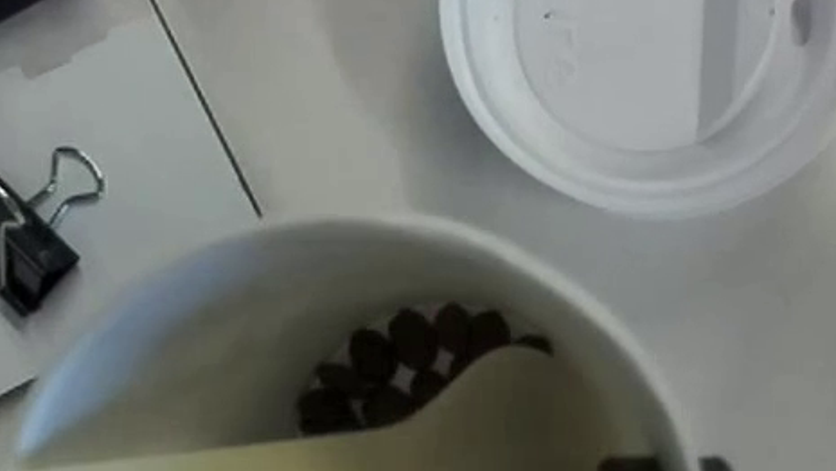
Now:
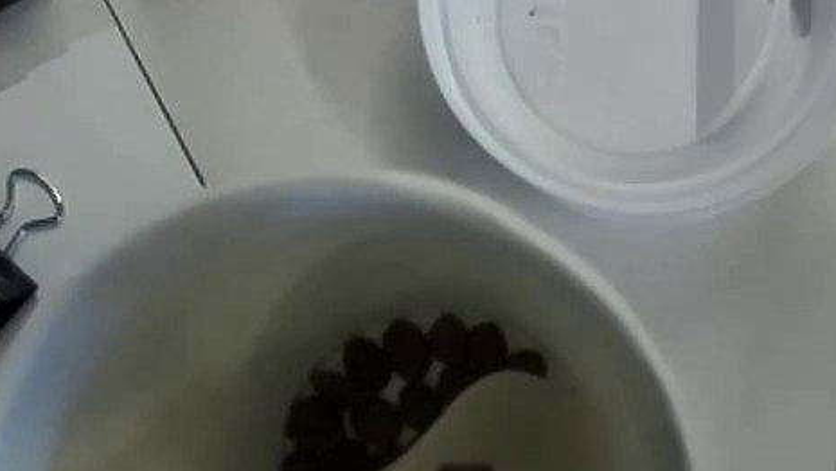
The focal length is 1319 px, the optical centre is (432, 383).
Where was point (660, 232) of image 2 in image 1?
[663, 223]
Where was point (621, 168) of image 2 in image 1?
[626, 164]
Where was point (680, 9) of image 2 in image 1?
[687, 15]
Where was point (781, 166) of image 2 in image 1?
[775, 169]
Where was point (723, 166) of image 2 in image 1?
[722, 167]
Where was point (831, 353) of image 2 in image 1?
[818, 340]
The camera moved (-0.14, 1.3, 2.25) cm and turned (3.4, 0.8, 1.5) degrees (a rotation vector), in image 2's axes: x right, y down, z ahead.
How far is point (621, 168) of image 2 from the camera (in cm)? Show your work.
Same point in image 1: (626, 164)
Lens distortion: small
Corrected for the turn = (626, 164) rotated by (-3.4, -0.8, -1.5) degrees = (601, 239)
Shift in y = 239 − 168 = 71 px
Pixels from centre = 239 − 383 = -144 px
Depth = (focal length × move down − pixels from centre × move ahead) ÷ shift = (1319 × 1.3 − (-144) × 2.25) ÷ 71 = (1714.7 − (-324)) ÷ 71 = 2038.7 ÷ 71 = 28.7 cm
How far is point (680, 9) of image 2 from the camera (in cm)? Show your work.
Same point in image 1: (687, 15)
Lens distortion: small
Corrected for the turn = (687, 15) rotated by (-3.4, -0.8, -1.5) degrees = (656, 93)
Shift in y = 93 − 9 = 84 px
Pixels from centre = 93 − 383 = -290 px
Depth = (focal length × move down − pixels from centre × move ahead) ÷ shift = (1319 × 1.3 − (-290) × 2.25) ÷ 84 = (1714.7 − (-652.5)) ÷ 84 = 2367.2 ÷ 84 = 28.2 cm
